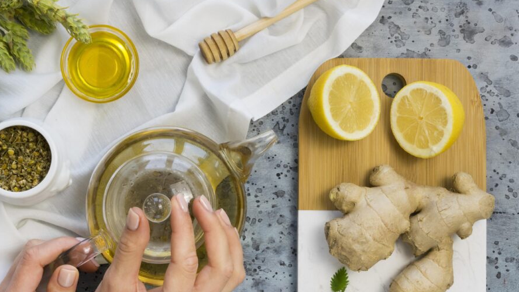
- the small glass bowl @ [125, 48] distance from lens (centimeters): 68.0
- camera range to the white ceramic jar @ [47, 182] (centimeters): 63.2
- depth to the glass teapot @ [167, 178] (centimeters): 61.9
